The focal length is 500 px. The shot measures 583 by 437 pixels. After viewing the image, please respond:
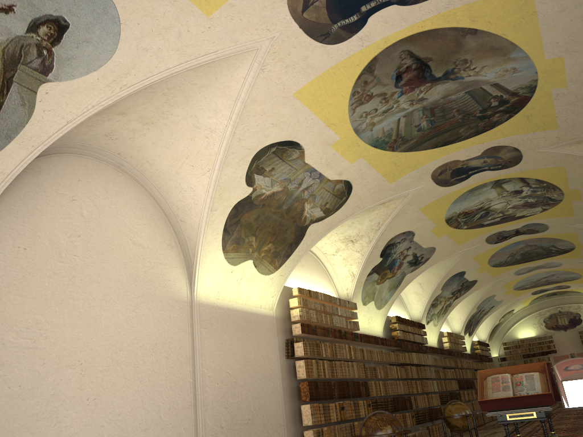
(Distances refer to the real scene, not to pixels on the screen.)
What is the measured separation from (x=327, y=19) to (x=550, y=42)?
4032 mm

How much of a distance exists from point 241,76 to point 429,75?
3812mm

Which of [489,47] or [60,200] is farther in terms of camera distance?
[489,47]

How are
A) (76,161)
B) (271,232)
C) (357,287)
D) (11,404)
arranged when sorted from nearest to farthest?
(11,404), (76,161), (271,232), (357,287)

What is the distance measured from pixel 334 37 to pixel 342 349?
945 cm

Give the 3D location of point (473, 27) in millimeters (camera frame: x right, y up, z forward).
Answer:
(3126, 3445, 8648)

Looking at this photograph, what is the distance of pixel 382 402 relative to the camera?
16.5m

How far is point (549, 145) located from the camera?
509 inches

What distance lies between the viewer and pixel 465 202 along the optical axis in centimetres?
1654

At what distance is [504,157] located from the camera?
1371 cm

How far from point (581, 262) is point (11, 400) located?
26.4m

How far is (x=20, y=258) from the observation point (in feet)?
25.2

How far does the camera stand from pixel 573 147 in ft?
42.3

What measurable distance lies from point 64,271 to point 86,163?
2173mm

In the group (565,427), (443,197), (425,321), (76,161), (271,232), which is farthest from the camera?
(425,321)

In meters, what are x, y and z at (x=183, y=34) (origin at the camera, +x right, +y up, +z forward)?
(-1.62, 2.91, 7.57)

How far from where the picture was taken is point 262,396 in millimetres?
11918

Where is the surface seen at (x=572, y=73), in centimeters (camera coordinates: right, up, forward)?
(537, 297, 964)

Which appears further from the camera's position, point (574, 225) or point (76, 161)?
point (574, 225)

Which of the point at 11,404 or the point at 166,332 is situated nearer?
the point at 11,404

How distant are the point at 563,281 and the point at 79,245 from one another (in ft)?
100

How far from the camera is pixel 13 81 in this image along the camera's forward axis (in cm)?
674

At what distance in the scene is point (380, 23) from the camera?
27.7 ft
